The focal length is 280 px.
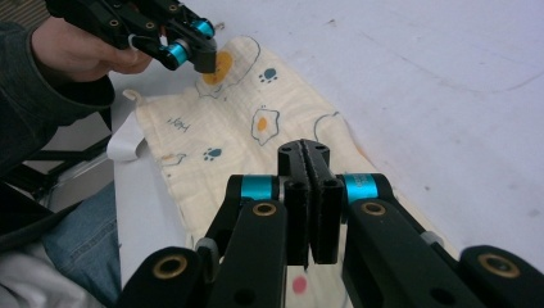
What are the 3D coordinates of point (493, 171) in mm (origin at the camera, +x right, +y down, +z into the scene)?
(116, 9, 144)

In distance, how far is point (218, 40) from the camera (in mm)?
331

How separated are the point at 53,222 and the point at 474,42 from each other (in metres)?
0.483

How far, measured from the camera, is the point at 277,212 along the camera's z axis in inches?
2.71

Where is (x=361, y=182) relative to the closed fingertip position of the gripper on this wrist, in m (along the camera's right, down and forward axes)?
(0.017, 0.000, -0.031)

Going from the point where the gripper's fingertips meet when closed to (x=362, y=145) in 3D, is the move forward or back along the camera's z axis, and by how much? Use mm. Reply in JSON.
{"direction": "forward", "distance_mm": 68}

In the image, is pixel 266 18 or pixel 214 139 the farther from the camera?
pixel 266 18

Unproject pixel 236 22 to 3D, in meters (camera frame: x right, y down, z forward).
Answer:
(-0.042, -0.161, 0.339)

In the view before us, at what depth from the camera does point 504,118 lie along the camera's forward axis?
15.7 cm

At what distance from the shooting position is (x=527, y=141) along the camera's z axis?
14.6 cm

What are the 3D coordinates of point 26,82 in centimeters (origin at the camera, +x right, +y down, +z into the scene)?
(-21.2, -6.2, 23.9)

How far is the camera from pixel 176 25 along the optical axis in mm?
192

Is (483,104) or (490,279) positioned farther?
(483,104)

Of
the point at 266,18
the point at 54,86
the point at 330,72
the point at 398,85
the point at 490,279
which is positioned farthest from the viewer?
the point at 266,18

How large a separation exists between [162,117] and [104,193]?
179mm

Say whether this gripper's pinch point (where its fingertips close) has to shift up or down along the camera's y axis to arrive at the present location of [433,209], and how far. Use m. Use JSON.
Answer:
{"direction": "down", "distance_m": 0.021}

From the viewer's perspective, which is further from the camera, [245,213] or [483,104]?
[483,104]

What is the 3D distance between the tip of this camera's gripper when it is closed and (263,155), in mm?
87

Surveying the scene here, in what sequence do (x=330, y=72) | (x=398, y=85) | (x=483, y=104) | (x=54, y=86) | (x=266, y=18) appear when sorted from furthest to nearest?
(x=266, y=18), (x=54, y=86), (x=330, y=72), (x=398, y=85), (x=483, y=104)

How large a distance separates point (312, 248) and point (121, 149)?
9.43 inches

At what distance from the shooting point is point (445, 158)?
0.516ft

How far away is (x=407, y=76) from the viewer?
7.79 inches

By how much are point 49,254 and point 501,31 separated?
499 millimetres

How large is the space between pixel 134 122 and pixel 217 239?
252mm

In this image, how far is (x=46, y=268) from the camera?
31.4 cm

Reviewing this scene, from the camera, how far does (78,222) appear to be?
35.0 cm

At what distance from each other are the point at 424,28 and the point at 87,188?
4.590 feet
